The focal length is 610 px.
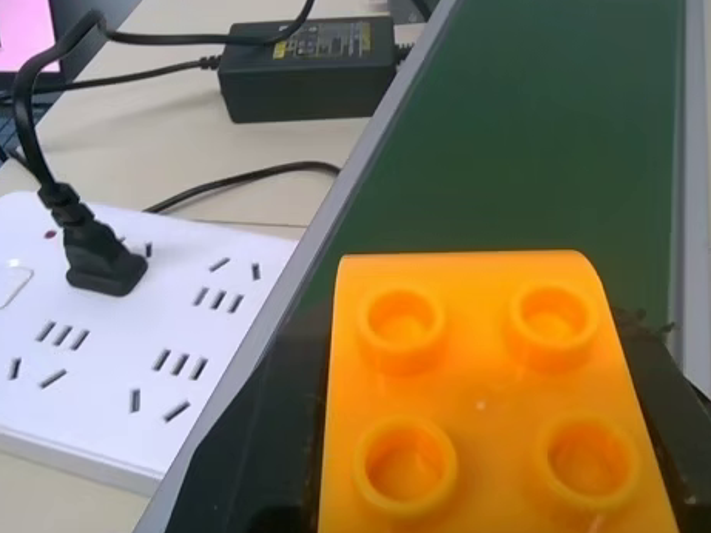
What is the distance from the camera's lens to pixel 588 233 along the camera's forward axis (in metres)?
0.15

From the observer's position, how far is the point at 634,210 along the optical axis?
0.515 ft

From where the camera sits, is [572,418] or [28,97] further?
[28,97]

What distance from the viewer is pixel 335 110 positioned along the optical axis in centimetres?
34.0

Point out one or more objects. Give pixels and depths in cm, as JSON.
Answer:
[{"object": "yellow-orange block", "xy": [485, 421], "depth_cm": 6.1}]

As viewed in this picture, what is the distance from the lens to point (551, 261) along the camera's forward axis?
7.5 cm

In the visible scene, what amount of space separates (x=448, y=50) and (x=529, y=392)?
18.7 centimetres

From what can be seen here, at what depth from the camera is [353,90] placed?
33.0 centimetres

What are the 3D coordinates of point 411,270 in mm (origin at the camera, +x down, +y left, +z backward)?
(0, -7, -76)

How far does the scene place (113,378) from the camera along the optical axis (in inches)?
8.14

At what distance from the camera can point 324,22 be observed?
0.36 meters

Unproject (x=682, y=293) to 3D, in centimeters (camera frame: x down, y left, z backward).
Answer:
(0.6, -7.7, -13.8)

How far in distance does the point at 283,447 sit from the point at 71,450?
0.16 metres

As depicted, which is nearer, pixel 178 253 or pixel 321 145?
pixel 178 253

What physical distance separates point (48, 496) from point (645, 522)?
20.1 centimetres

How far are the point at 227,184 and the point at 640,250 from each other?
217mm

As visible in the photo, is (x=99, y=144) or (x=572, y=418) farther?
(x=99, y=144)

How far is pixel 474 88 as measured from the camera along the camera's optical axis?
0.20m
